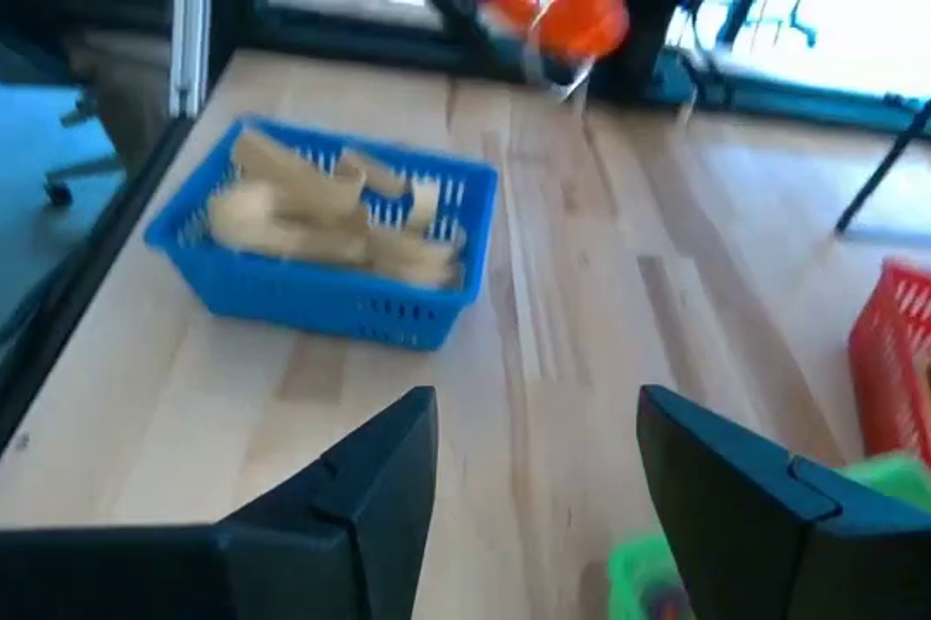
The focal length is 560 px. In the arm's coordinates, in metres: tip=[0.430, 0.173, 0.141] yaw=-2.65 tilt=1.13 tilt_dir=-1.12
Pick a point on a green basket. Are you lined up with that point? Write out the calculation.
Green basket: pixel (643, 570)
Going straight down, the gripper lands: below the picture
Gap right in the picture ≈ 0.056 m
Gap up in the picture ≈ 0.011 m
Picture right, in the arm's axes = (cos(yaw), sin(yaw)) = (cos(-2.65), sin(-2.65)) = (-0.882, -0.472)
Picture up, in the arm's axes = (-sin(yaw), cos(yaw)) = (0.472, -0.882)
Move = gap right · picture right + gap up · picture up = 0.056 · (-0.882, -0.472) + 0.011 · (0.472, -0.882) = (-0.044, -0.036) m
Target = tip + move = (0.430, 0.173) + (-0.044, -0.036) = (0.386, 0.137) m
Distance to move = √((-0.044)² + (-0.036)²) = 0.057 m
Lined up (within 0.02 m)? 0.057 ≥ 0.02, so no
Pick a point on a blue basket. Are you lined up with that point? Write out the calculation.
Blue basket: pixel (306, 295)
Going straight down, the gripper lands: below the picture
Gap right in the picture ≈ -0.093 m
Gap up in the picture ≈ 0.128 m
Picture right, in the arm's axes = (cos(yaw), sin(yaw)) = (cos(-2.65), sin(-2.65)) = (-0.882, -0.472)
Picture up, in the arm's axes = (-sin(yaw), cos(yaw)) = (0.472, -0.882)
Move = gap right · picture right + gap up · picture up = -0.093 · (-0.882, -0.472) + 0.128 · (0.472, -0.882) = (0.142, -0.069) m
Target = tip + move = (0.430, 0.173) + (0.142, -0.069) = (0.572, 0.104) m
Distance to move = √(0.142² + (-0.069)²) = 0.158 m
Lined up (within 0.02 m)? 0.158 ≥ 0.02, so no
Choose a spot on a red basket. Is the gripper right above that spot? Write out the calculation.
Red basket: pixel (919, 307)
Going straight down, the gripper lands: below the picture
Gap right in the picture ≈ 0.266 m
Gap up in the picture ≈ 0.179 m
Picture right, in the arm's axes = (cos(yaw), sin(yaw)) = (cos(-2.65), sin(-2.65)) = (-0.882, -0.472)
Picture up, in the arm's axes = (-sin(yaw), cos(yaw)) = (0.472, -0.882)
Move = gap right · picture right + gap up · picture up = 0.266 · (-0.882, -0.472) + 0.179 · (0.472, -0.882) = (-0.150, -0.283) m
Target = tip + move = (0.430, 0.173) + (-0.150, -0.283) = (0.280, -0.110) m
Distance to move = √((-0.150)² + (-0.283)²) = 0.320 m
Lined up (within 0.02 m)? 0.320 ≥ 0.02, so no
